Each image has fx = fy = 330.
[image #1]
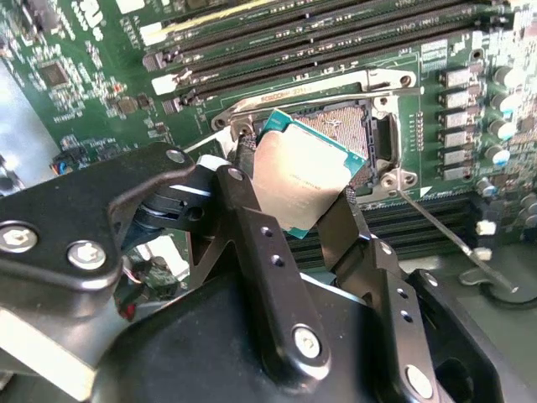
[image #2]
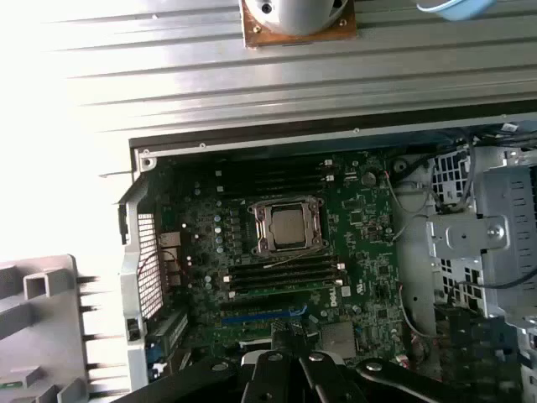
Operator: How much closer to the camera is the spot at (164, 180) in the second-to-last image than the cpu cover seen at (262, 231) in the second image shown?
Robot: 354 millimeters
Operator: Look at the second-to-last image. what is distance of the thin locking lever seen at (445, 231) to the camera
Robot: approx. 158 millimeters
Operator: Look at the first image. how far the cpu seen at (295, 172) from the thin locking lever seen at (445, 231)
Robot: approx. 79 millimeters
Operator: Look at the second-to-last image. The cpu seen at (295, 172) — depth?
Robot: approx. 145 millimeters
